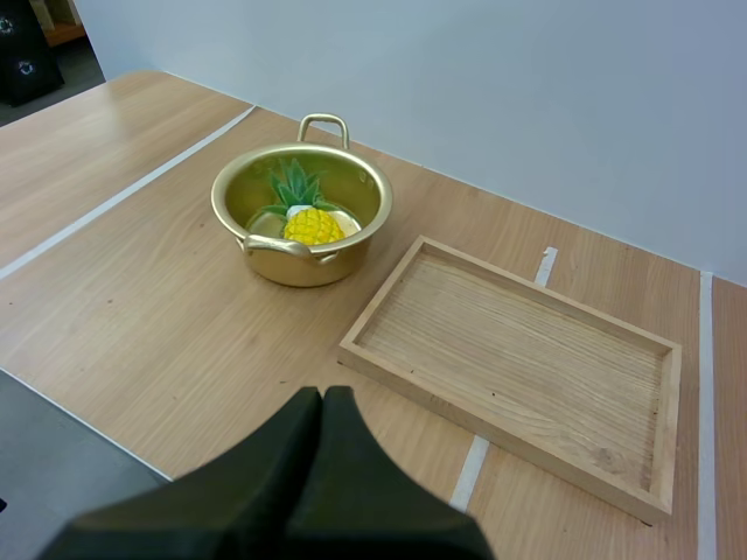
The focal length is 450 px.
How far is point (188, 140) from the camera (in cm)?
57.8
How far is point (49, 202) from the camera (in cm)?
48.1
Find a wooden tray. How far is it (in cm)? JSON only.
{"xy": [558, 382], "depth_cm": 38.0}
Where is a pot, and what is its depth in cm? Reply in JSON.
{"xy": [354, 183], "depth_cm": 48.0}
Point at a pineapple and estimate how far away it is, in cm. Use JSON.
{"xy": [305, 210], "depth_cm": 43.0}
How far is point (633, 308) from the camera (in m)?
0.45
